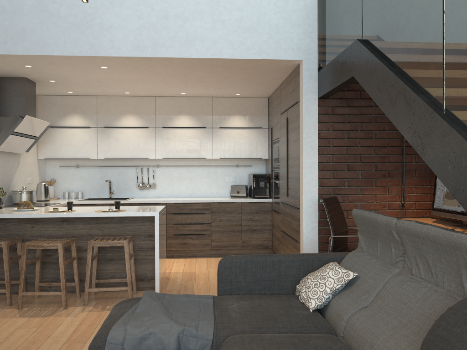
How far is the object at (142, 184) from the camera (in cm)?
636.8
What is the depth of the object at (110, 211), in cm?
413.6
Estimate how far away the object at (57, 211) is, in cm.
412.8
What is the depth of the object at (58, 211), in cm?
416.7
